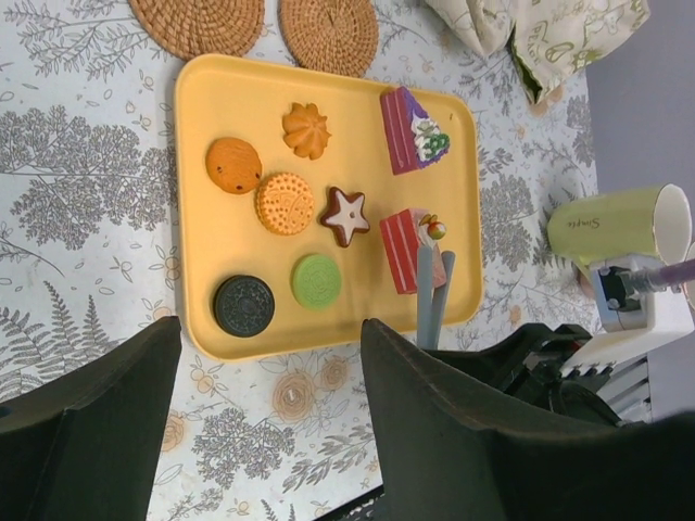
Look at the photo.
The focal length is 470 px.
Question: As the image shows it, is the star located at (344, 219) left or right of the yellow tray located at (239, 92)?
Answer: right

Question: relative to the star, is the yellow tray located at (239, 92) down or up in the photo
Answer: up

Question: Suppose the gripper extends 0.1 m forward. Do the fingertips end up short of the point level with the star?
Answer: yes

